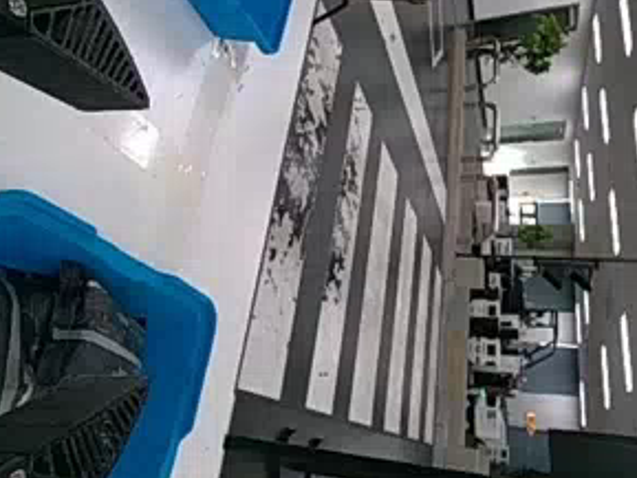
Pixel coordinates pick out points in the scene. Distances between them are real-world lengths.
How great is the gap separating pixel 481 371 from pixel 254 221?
9.659 meters

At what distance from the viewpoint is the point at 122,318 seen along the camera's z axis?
383mm

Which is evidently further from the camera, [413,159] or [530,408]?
[530,408]

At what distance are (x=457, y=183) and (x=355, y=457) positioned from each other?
6388 mm

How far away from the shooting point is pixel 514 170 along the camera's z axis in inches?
437.63

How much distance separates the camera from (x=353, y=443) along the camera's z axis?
332.1 centimetres

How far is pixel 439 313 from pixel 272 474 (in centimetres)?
471.4

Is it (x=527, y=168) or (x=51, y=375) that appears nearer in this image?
(x=51, y=375)

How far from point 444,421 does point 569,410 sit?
686.5cm

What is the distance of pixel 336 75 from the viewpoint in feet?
10.124

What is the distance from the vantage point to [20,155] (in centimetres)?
36.1

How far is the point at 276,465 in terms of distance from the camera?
90.54 inches

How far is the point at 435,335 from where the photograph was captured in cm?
632.5

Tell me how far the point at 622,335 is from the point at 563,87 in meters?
5.089

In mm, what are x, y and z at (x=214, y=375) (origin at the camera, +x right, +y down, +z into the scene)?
(-127, 168, 588)

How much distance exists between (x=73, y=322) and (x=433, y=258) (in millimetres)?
6047

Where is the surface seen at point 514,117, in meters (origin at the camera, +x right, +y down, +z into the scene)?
(4.311, -2.669, 10.450)

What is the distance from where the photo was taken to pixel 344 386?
3180mm

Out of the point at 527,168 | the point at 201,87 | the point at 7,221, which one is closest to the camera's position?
the point at 7,221

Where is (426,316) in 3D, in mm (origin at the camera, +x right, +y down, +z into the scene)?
(1311, 937, 5799)

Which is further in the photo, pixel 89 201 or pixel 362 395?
pixel 362 395

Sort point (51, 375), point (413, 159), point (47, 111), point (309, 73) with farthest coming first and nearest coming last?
point (413, 159) > point (309, 73) > point (47, 111) > point (51, 375)

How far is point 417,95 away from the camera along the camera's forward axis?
17.971ft
